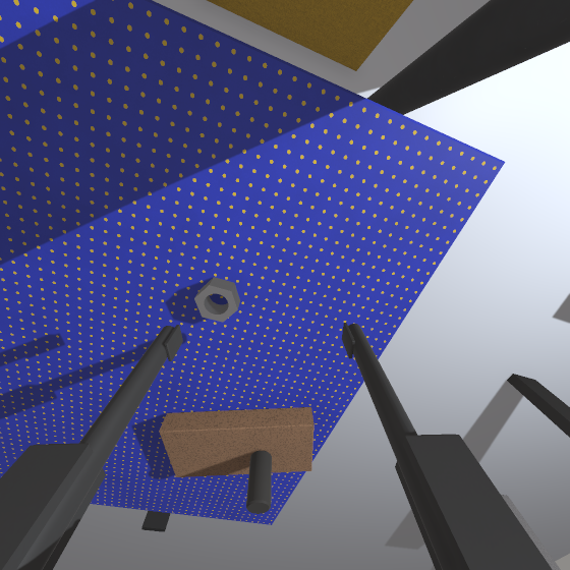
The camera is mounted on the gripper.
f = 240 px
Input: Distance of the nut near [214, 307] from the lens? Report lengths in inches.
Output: 8.5 inches
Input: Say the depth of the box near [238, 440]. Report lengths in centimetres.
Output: 27.2 centimetres
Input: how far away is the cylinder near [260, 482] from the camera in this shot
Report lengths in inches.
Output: 9.9 inches
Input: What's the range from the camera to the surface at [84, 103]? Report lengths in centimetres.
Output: 15.6 centimetres
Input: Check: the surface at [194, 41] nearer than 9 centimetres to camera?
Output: no
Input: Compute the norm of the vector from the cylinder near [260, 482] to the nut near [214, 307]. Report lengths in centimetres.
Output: 19.3 centimetres
